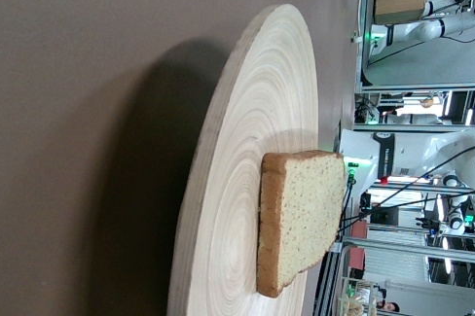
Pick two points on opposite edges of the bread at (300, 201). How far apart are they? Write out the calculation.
True span: about 10.5 cm
Edge pixels: (298, 272), (303, 152)
Span in pixels = sqrt((303 - 298)^2 + (272 - 152)^2) = 120 px
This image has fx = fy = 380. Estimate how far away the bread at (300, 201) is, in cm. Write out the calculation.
Depth = focal length * true span / span in pixels = 380 * 10.5 / 120 = 33.2 cm
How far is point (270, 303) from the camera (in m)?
0.330
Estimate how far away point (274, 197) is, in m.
0.281
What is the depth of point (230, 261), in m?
0.248
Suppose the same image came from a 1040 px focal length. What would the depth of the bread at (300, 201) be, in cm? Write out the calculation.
Depth = focal length * true span / span in pixels = 1040 * 10.5 / 120 = 91.0 cm
